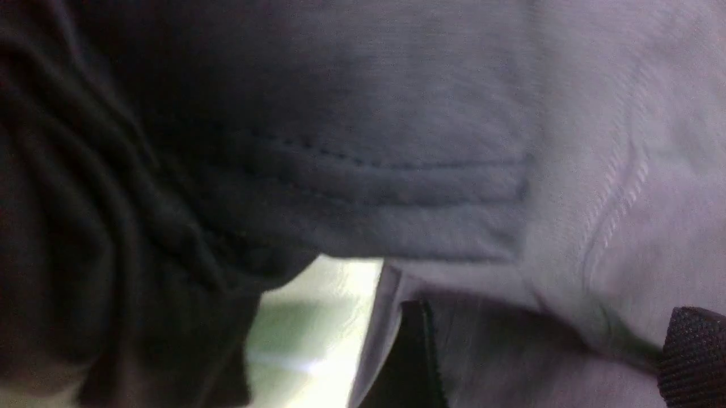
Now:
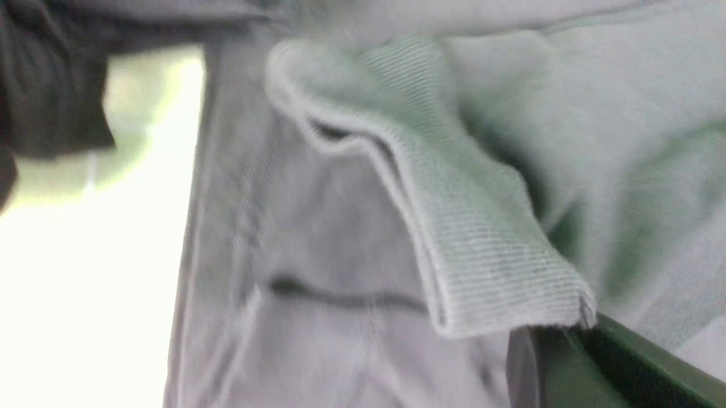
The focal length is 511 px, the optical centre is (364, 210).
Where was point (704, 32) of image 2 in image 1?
out of view
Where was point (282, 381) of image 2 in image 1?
out of view
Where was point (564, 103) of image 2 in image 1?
out of view
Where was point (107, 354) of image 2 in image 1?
out of view
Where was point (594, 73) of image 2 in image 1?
out of view
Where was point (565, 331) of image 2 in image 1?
on the gripper
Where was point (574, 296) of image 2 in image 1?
moved
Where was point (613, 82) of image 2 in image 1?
out of view
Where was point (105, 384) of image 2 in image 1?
out of view
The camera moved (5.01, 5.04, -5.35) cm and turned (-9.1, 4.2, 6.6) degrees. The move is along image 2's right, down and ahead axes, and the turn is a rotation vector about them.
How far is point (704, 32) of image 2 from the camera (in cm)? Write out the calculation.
Same point in image 1: out of view, so can't triangulate
Depth by eye: about 21.6 cm
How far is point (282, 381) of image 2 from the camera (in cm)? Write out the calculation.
Same point in image 1: out of view, so can't triangulate
Depth by eye: about 19.4 cm
